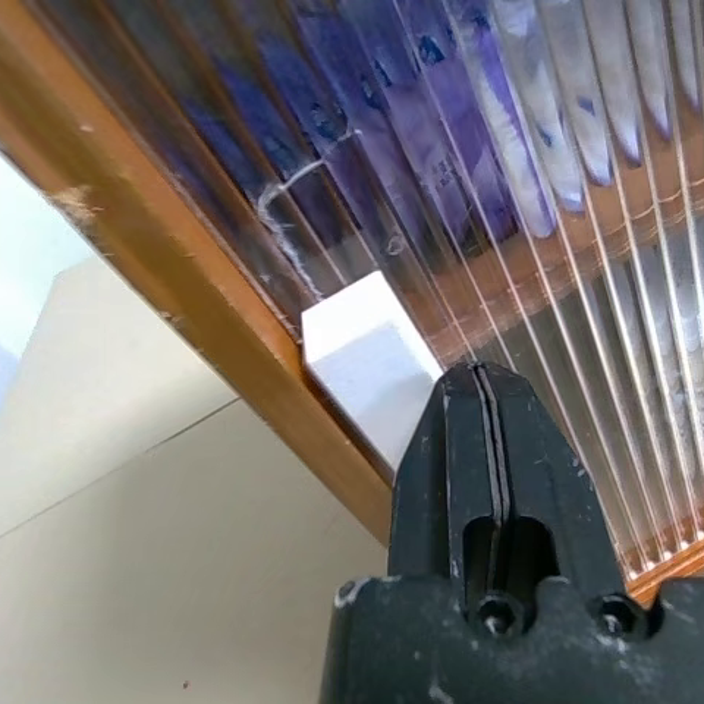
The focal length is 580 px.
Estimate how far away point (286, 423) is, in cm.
10.2
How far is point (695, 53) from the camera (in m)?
0.10
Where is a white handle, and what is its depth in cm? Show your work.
Pixel: (368, 367)
Endpoints: (334, 400), (424, 342)
Size in pixels = sqrt((424 - 334)^2 + (400 - 342)^2) = 107 px
Real size: about 1.8 cm
Depth = focal length * real size / size in pixels = 580 * 1.8 / 107 = 9.8 cm
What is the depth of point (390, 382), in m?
0.10
